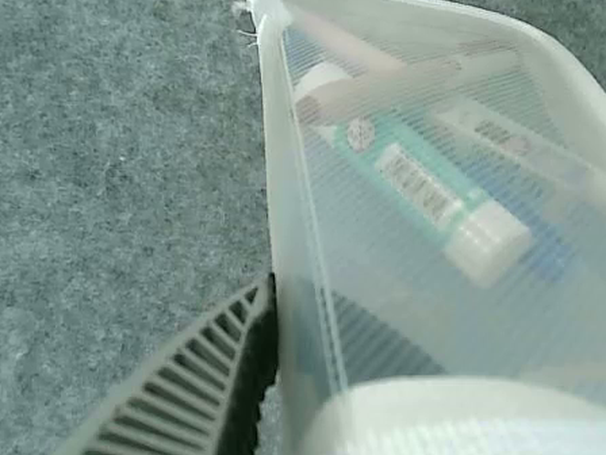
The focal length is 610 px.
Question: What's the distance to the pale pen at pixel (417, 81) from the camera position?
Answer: 221 mm

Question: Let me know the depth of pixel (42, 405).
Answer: 237 mm

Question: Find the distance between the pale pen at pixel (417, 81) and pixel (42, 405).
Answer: 184 mm

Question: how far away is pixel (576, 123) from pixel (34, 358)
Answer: 223 mm

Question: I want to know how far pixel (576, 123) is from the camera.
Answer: 230 mm

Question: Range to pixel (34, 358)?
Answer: 236 mm

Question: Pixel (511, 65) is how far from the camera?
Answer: 241 mm

